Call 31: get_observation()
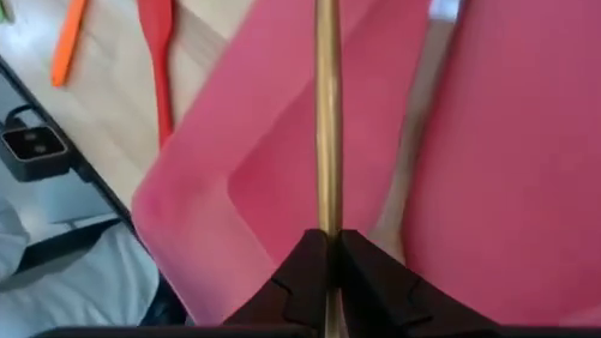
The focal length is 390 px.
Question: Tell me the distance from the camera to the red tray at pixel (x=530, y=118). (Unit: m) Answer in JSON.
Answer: {"result_m": 0.161}

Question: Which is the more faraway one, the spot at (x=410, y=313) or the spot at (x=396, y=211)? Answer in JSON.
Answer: {"result": "spot at (x=396, y=211)"}

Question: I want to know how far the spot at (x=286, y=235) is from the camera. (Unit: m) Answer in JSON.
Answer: {"result_m": 0.243}

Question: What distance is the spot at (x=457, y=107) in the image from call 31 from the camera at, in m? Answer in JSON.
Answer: {"result_m": 0.176}

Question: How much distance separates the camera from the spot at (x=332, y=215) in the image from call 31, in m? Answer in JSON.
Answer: {"result_m": 0.103}

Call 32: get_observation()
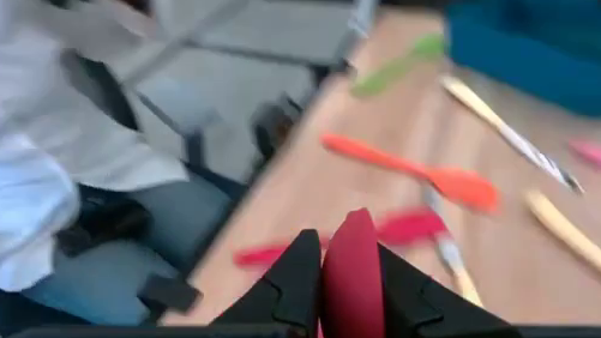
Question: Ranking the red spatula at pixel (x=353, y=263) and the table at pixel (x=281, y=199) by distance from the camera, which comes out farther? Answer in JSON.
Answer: {"result": "table"}

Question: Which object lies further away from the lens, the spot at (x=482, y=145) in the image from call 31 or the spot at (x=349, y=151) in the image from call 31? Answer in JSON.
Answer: {"result": "spot at (x=349, y=151) in the image from call 31"}

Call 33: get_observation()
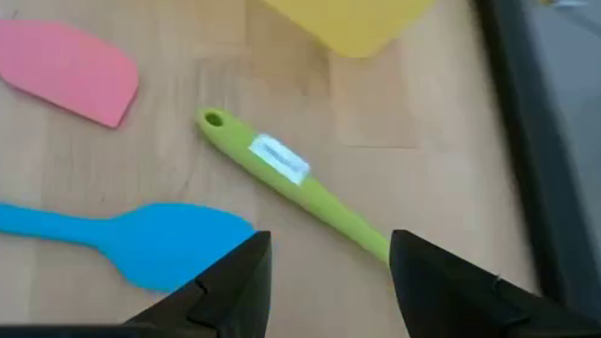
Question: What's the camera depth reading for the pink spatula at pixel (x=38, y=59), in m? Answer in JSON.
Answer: {"result_m": 0.175}

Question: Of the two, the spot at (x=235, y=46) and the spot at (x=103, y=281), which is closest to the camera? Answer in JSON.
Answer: {"result": "spot at (x=103, y=281)"}

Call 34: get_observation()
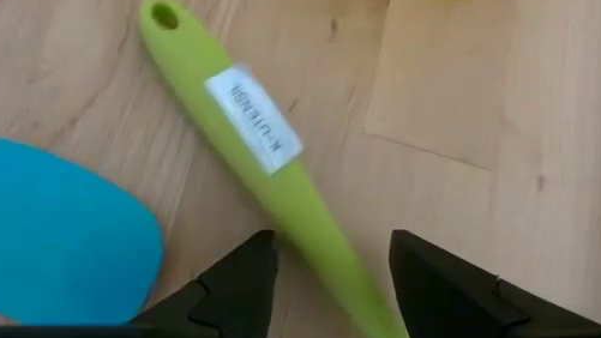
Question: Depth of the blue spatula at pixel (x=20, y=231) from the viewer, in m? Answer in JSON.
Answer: {"result_m": 0.079}

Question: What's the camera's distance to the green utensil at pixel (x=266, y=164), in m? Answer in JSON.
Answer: {"result_m": 0.090}

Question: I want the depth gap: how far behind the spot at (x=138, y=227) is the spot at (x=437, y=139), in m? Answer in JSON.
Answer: {"result_m": 0.024}

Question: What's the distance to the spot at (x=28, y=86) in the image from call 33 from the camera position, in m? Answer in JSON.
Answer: {"result_m": 0.169}

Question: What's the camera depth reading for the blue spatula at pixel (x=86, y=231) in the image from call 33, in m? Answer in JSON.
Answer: {"result_m": 0.156}

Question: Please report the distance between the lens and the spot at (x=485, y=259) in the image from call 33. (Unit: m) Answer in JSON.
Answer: {"result_m": 0.209}

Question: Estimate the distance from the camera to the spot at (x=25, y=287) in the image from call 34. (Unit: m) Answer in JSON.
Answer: {"result_m": 0.078}

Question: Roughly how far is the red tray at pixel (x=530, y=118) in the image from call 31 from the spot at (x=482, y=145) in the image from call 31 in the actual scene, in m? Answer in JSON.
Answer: {"result_m": 0.022}

